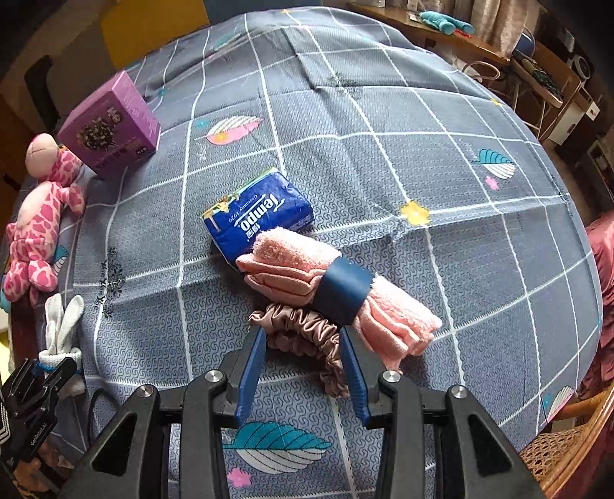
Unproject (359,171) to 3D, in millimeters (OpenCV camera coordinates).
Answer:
(53, -88, 198)

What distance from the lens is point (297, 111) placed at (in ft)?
0.748

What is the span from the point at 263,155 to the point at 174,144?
0.421 feet

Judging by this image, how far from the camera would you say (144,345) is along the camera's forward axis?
0.163 m

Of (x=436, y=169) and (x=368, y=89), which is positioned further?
(x=368, y=89)

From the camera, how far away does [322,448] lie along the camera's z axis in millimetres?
128

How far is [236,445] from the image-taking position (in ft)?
0.435

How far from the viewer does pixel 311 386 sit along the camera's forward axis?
145mm

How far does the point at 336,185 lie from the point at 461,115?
0.240m

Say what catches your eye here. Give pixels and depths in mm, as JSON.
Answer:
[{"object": "blue Tempo tissue pack", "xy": [257, 219], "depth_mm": 160}, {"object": "rolled pink towel", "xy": [338, 292], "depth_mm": 126}, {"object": "brown satin scrunchie", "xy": [303, 330], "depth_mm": 126}]

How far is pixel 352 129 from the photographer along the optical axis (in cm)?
21.2

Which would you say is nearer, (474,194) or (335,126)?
(474,194)

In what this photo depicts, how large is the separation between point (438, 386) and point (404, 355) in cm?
6.2

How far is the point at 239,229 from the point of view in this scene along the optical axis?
15.8 cm

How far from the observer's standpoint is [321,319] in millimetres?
132

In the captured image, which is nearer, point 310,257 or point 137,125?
point 310,257

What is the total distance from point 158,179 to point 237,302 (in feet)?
0.581

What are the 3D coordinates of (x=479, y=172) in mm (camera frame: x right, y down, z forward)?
(197, -106, 191)
